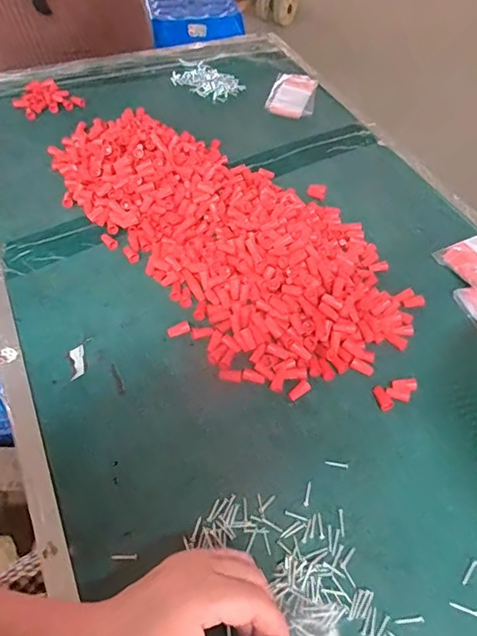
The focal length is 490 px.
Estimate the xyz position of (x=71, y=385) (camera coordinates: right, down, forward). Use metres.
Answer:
(-0.159, 0.064, 0.462)

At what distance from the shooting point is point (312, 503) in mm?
398

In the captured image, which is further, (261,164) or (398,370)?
(261,164)

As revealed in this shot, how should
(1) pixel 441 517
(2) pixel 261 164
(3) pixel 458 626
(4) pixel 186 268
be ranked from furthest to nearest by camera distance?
(2) pixel 261 164 > (4) pixel 186 268 > (1) pixel 441 517 > (3) pixel 458 626

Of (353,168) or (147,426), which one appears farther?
(353,168)

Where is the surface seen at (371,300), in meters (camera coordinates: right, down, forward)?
(0.141, -0.018, 0.515)

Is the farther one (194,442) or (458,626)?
(194,442)

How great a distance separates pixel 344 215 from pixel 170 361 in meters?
0.315

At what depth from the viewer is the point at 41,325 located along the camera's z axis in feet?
1.642

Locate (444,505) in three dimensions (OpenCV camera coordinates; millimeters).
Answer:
(171, 156, 403)

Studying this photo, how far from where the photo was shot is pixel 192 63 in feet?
2.941

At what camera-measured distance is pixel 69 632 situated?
27.8 cm

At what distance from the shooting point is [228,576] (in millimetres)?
288

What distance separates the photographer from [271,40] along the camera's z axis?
3.143 ft

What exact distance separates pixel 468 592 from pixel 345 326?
24.4cm

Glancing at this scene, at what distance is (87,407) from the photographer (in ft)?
1.471

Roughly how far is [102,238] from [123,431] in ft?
0.832

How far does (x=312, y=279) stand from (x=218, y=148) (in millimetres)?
311

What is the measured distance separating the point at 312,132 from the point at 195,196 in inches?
10.85

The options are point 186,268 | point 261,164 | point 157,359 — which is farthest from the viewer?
point 261,164

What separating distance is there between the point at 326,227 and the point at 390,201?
0.457 ft

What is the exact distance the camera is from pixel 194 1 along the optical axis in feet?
5.203

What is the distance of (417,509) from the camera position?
0.400 meters
